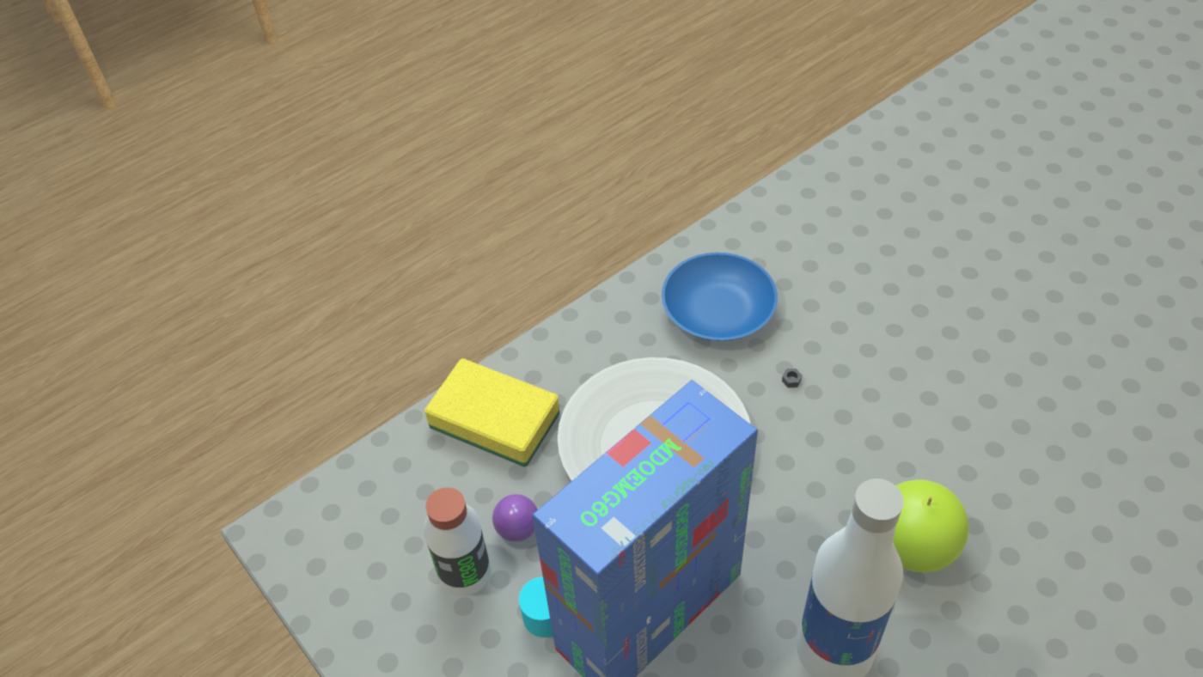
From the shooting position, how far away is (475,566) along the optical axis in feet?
2.998

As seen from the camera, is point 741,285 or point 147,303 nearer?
point 741,285

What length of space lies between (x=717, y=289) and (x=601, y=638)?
44.4 centimetres

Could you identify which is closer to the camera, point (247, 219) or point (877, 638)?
point (877, 638)

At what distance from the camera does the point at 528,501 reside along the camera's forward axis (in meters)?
0.955

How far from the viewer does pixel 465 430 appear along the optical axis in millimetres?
1017

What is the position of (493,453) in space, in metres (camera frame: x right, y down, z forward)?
(-0.097, 0.103, 1.024)

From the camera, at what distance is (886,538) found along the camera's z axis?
2.403 feet

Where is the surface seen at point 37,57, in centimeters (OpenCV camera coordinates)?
(-128.3, -63.8, 259.3)

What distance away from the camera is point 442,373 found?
1.985 m

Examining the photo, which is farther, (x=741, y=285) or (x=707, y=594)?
(x=741, y=285)

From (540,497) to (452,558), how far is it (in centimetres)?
12.8

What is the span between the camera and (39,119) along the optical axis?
245.7 centimetres

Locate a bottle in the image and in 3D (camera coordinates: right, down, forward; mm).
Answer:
[853,587], at (169, 167, 766)

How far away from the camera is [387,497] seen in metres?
1.003

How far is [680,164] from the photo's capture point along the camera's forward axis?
2290mm

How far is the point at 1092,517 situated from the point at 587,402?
1.458 feet

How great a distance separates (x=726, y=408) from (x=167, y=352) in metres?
1.520
